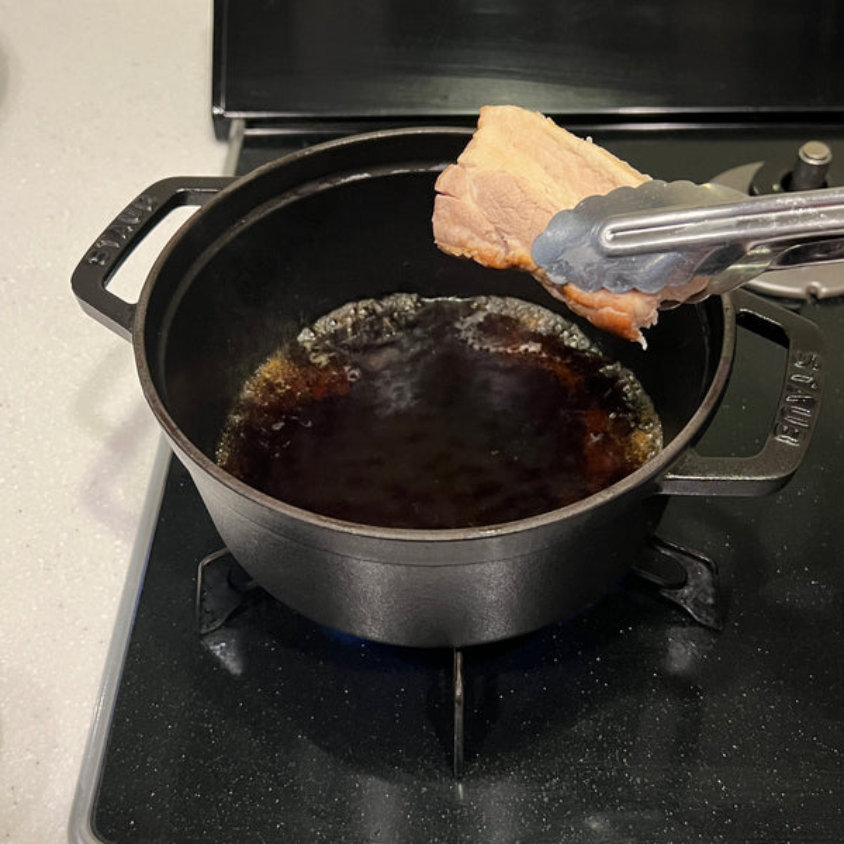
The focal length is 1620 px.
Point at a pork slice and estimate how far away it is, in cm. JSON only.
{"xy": [528, 201], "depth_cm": 59.4}
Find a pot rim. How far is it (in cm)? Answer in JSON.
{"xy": [407, 532], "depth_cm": 52.2}
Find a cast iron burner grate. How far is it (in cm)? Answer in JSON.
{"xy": [647, 571], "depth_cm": 63.7}
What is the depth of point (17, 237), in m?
0.782
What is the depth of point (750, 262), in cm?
54.7
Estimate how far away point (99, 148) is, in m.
0.824
